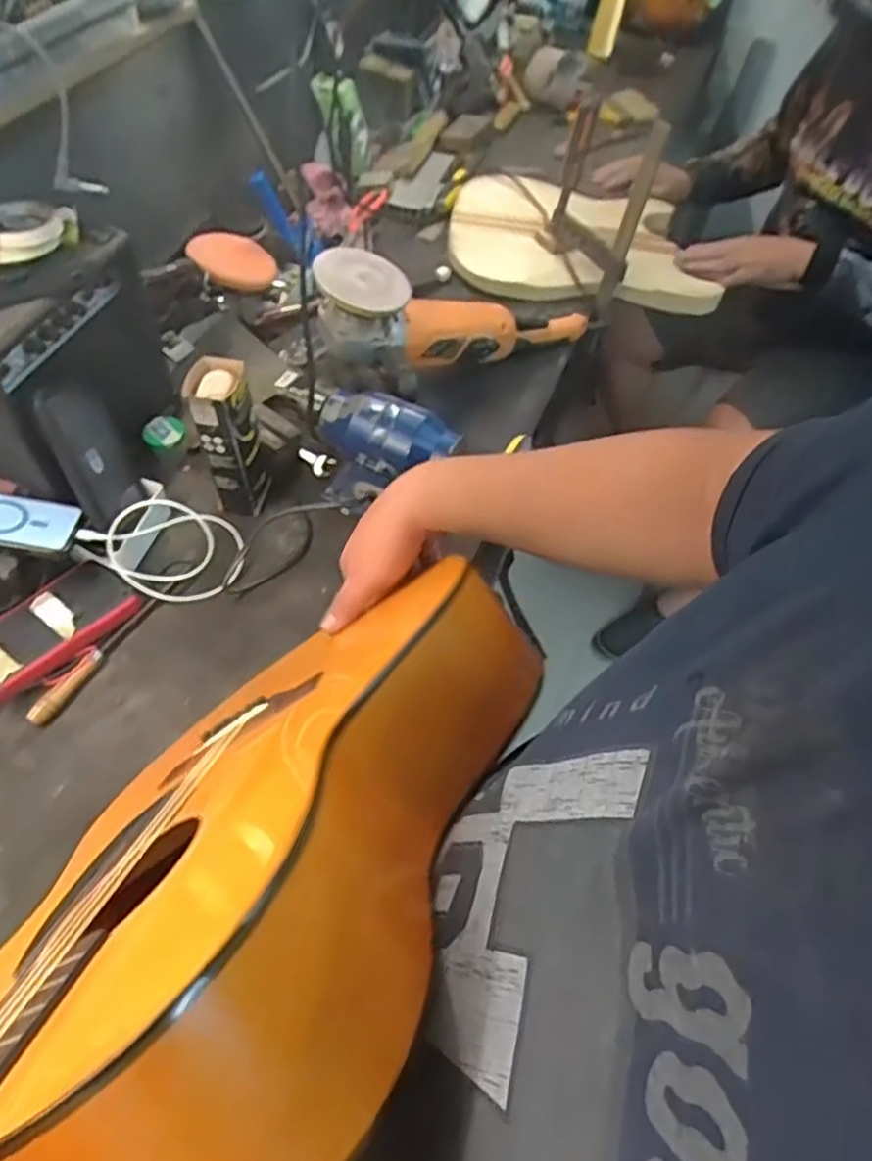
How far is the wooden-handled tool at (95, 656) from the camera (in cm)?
77.2
